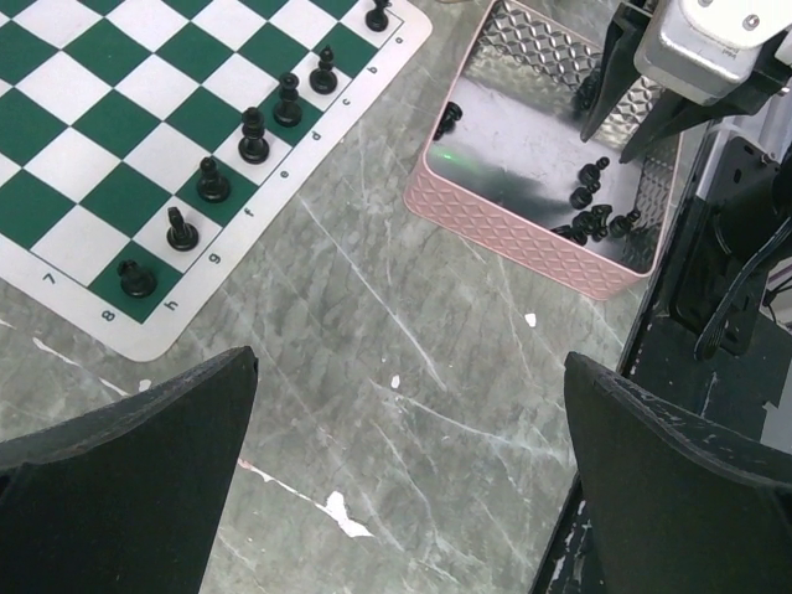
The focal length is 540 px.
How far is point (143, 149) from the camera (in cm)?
33.2
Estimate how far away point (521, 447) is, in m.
0.346
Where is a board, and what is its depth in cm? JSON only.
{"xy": [74, 98], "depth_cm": 32.9}
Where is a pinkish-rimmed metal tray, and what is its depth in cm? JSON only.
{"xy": [495, 174], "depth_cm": 39.7}
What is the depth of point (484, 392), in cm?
35.0
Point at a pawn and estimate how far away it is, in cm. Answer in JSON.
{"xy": [324, 77], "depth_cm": 37.5}
